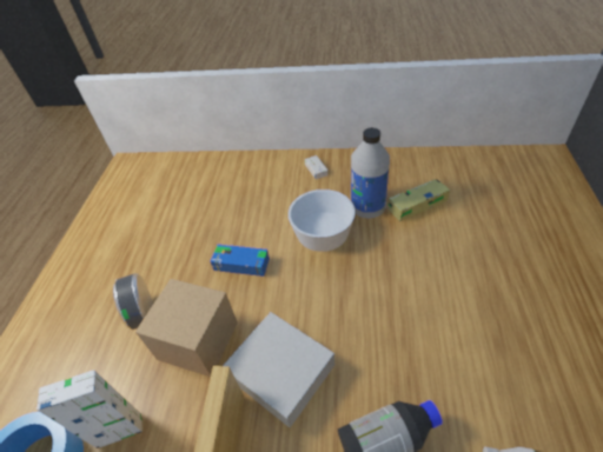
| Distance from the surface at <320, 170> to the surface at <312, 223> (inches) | 6 |
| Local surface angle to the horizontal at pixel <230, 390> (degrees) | 89 |
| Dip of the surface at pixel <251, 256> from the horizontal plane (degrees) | 0 |
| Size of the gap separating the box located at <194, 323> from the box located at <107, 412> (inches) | 3 |
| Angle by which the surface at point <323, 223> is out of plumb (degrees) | 90 |
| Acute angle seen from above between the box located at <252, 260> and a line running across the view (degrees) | 11 |
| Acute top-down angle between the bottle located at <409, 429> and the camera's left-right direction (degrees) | 21 |
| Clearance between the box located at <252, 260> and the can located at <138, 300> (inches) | 4 |
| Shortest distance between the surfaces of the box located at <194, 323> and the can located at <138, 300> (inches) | 1 |
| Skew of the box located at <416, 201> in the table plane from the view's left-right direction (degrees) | 26 |
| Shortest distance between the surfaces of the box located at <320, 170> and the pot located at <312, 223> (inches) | 4 |
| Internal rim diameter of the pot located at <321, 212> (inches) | 4 |
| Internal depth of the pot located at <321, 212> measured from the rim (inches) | 2 |
